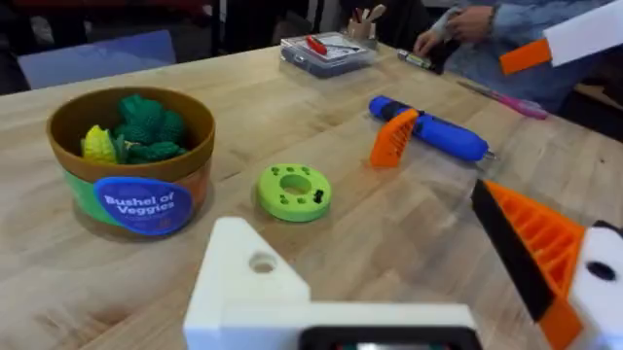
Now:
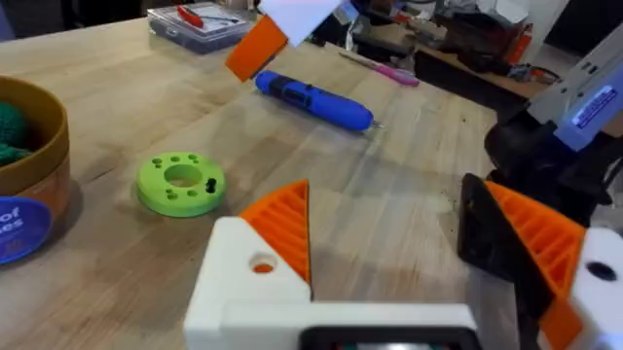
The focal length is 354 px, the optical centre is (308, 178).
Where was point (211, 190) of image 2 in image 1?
[318, 200]
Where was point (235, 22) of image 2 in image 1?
[355, 50]
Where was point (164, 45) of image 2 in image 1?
[292, 70]
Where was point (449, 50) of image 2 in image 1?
[592, 81]
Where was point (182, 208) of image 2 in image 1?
[291, 213]
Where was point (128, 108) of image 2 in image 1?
[256, 122]
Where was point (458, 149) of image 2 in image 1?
[592, 191]
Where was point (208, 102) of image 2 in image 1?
[324, 122]
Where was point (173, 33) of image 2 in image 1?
[300, 59]
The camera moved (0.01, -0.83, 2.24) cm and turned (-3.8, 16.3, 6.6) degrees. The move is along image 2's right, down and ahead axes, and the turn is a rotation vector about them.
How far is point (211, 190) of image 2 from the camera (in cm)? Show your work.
In image 1: (318, 200)
Lens distortion: small
Without the rotation = (318, 200) rotated by (3.8, -16.3, -6.6) degrees = (217, 181)
Disparity in y = 181 − 190 = -9 px, too small to triangulate
Estimated depth ≈ 37.0 cm
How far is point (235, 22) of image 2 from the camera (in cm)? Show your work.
In image 1: (355, 50)
Lens distortion: small
Without the rotation = (355, 50) rotated by (3.8, -16.3, -6.6) degrees = (237, 23)
Disparity in x = 237 − 235 = 2 px, too small to triangulate
Estimated depth ≈ 75.9 cm
